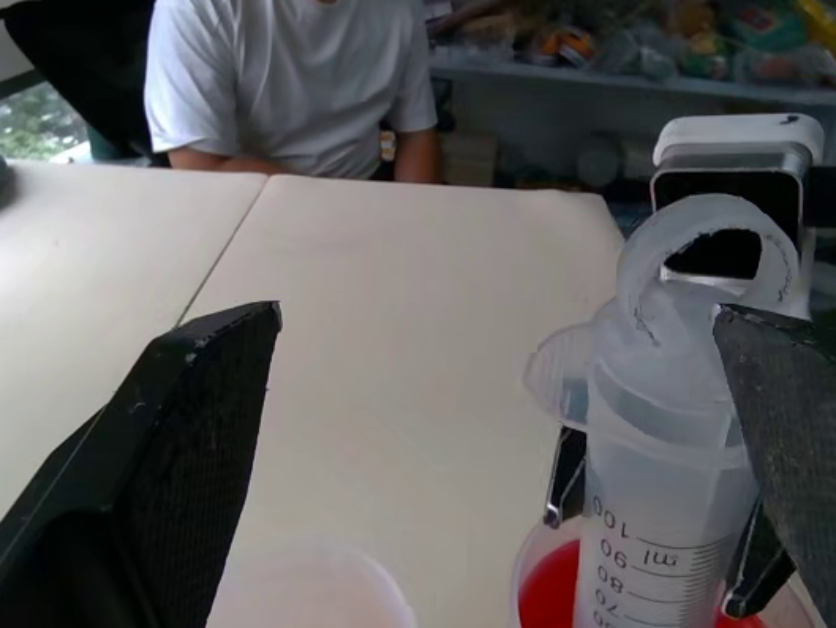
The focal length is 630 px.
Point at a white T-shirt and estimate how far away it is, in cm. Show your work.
Pixel: (291, 46)
Endpoints: (152, 27), (427, 70)
Size in pixels = √((427 − 152)² + (70 − 27)²) = 278 px
Actual size ≈ 43.8 cm
Depth = focal length × actual size ÷ size in pixels = 630 × 43.8 ÷ 278 = 99.3 cm
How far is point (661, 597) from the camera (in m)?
0.141
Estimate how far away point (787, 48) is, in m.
1.389
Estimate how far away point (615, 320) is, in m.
0.121
